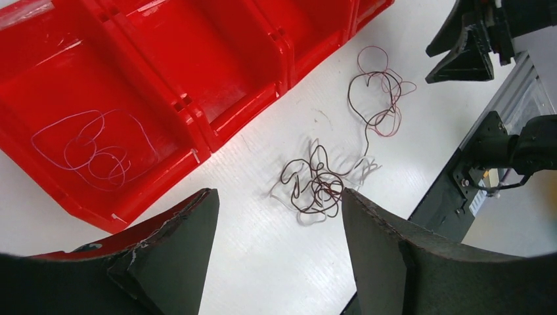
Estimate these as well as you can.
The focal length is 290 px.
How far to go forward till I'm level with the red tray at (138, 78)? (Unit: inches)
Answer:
Approx. 5.5 in.
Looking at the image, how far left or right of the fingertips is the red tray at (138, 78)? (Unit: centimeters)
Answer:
Estimate: 13.1 cm left.
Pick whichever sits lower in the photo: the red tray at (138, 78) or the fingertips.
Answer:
The fingertips are lower in the photo.
